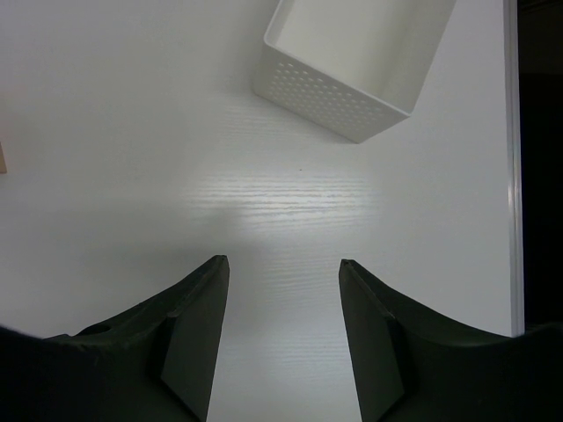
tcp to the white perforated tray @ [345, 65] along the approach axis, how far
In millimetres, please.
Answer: 256 millimetres
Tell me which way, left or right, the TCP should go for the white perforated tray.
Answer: Right
